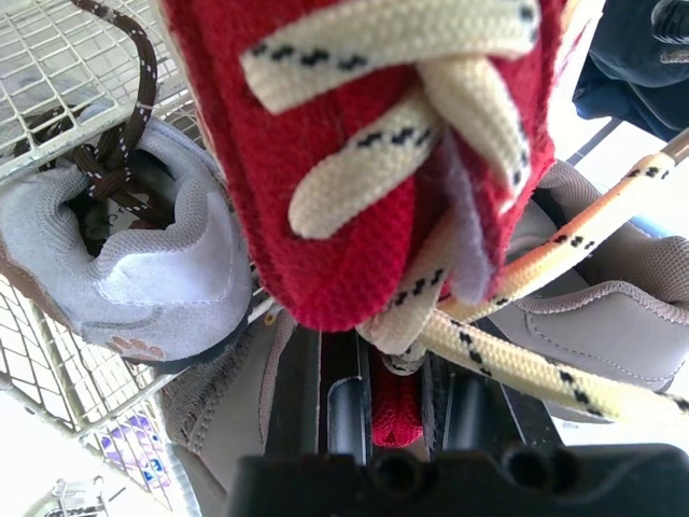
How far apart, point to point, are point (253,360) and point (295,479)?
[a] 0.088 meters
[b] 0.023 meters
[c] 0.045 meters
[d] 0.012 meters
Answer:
[a]
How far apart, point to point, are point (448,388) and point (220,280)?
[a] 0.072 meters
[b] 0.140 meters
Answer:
[a]
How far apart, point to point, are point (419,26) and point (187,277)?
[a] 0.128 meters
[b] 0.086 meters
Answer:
[b]
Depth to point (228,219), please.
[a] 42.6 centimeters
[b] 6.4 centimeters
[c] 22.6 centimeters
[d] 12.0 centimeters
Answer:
[d]
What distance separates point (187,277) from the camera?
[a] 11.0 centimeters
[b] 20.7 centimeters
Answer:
[a]
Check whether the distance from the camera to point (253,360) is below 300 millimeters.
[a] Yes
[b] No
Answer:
[a]
